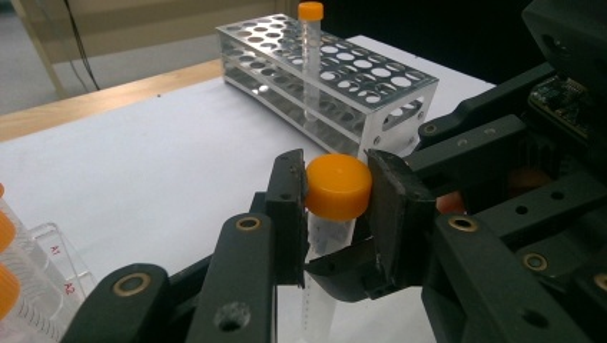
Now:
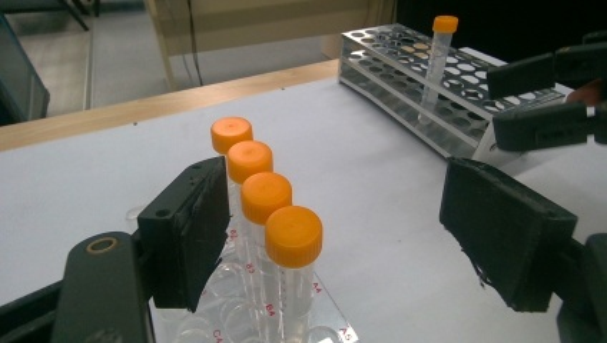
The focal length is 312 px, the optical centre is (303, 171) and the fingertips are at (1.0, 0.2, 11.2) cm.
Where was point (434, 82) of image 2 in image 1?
[311, 75]
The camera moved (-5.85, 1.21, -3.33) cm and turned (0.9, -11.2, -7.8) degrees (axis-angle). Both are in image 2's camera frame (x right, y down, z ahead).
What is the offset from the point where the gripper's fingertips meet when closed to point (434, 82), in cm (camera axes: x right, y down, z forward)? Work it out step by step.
Match in image 1: (311, 75)
Lens distortion: small
With the camera's turn undone = (311, 75) rotated by (-0.9, 11.2, 7.8) degrees = (386, 84)
Disparity in x = 386 - 434 = -48 px
Pixels from centre = 386 - 303 = 83 px
Depth = (focal length · move right - pixels from centre · move ahead) / disparity = (312 · (-5.85) - 83 · (-3.33)) / (-48) = (-1825.2 - (-276.39)) / (-48) = -1548.81 / (-48) = 32.3 cm
Right of the camera ≈ 13.7 cm
Down from the camera ≈ -9.4 cm
From the fingertips = (right, down, depth) - fingertips = (13.7, -9.4, 32.3) - (1.0, 0.2, 11.2) = (12.7, -9.6, 21.1) cm
Would the fingertips close on that exact spot? no
